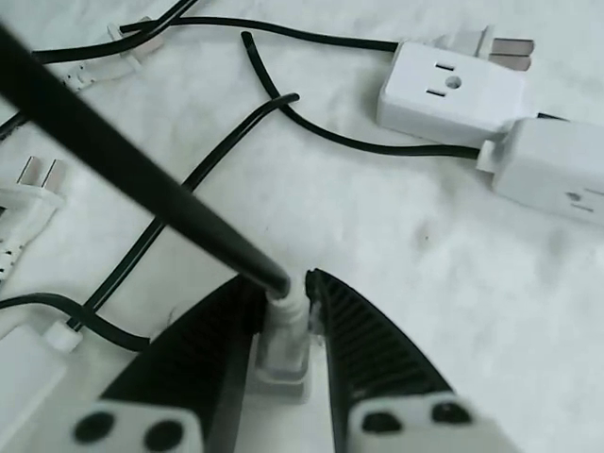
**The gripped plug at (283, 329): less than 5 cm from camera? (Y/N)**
N.

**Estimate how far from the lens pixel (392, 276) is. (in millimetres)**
Roughly 148 mm from the viewpoint.

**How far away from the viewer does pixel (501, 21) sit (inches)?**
About 7.0 in from the camera.

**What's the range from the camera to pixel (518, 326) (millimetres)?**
Its depth is about 139 mm.

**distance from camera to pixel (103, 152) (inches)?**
Maybe 2.2 in.

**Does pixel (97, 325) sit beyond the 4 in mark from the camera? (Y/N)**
Y.

